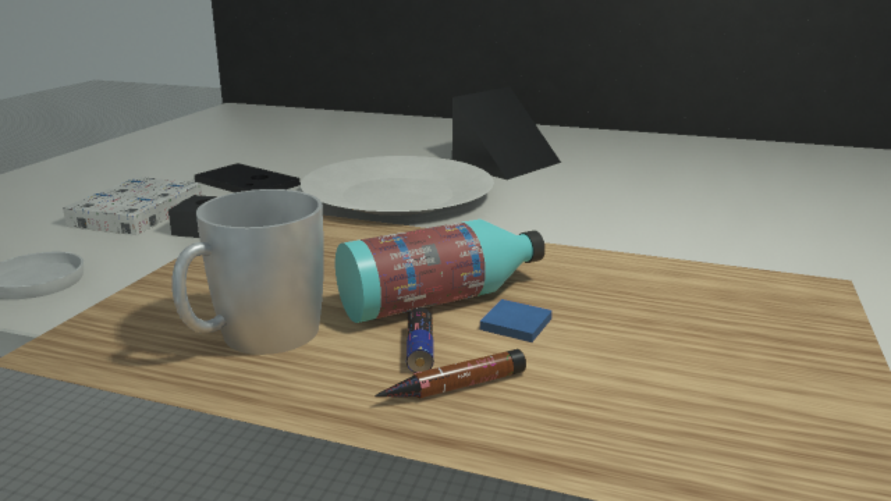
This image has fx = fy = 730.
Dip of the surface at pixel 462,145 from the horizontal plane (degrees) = 90 deg
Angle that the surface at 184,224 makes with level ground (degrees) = 90 deg
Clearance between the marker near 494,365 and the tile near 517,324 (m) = 0.04 m
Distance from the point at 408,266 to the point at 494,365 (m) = 0.12 m
